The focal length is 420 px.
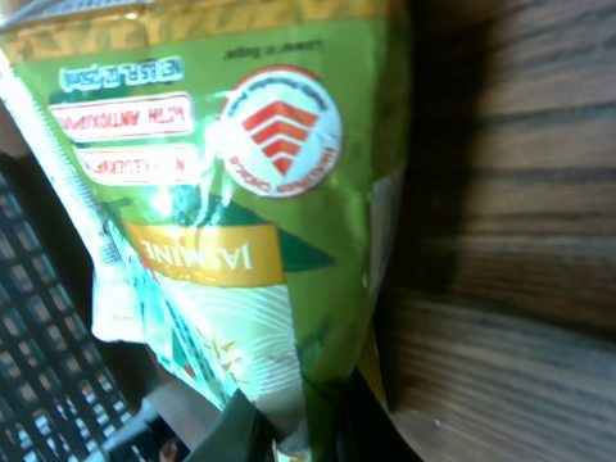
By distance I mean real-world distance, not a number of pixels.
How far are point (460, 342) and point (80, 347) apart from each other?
1.521 ft

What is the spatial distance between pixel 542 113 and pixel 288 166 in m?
0.041

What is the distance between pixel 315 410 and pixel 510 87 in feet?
0.205

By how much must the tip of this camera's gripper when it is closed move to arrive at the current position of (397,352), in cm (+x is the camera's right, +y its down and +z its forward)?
(2.7, 0.1, 2.6)

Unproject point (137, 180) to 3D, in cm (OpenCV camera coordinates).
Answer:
(-2.8, -0.8, 6.8)

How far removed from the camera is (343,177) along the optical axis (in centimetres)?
6.2

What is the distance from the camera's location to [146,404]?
53.8 centimetres

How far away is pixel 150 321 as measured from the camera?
0.169 m

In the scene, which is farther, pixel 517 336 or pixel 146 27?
pixel 517 336

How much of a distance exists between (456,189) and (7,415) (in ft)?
1.632

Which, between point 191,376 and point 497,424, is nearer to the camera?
point 497,424

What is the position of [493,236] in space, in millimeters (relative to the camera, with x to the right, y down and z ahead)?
(36, 1, 82)

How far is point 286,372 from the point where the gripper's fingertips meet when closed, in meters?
0.029

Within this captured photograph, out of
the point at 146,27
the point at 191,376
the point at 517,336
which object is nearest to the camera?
the point at 146,27

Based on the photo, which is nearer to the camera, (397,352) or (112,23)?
(112,23)

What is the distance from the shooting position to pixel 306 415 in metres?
0.070

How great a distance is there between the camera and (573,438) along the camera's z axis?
0.089 meters

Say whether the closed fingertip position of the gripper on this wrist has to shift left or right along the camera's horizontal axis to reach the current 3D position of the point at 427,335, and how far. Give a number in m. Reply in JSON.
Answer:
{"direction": "right", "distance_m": 0.032}

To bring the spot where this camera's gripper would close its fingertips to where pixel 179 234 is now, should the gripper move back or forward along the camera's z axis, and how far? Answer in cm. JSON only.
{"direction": "back", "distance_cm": 2.8}

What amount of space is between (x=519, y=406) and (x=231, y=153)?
8.7 cm

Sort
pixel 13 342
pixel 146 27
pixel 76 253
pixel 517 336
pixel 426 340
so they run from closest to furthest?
1. pixel 146 27
2. pixel 517 336
3. pixel 426 340
4. pixel 13 342
5. pixel 76 253

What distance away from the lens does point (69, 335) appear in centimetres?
44.4

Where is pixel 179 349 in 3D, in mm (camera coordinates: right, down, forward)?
(-51, 47, 164)

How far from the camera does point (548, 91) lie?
6.4 cm

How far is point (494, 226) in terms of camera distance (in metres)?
0.081

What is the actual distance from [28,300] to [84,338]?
0.232ft

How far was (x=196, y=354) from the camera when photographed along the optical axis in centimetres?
15.7
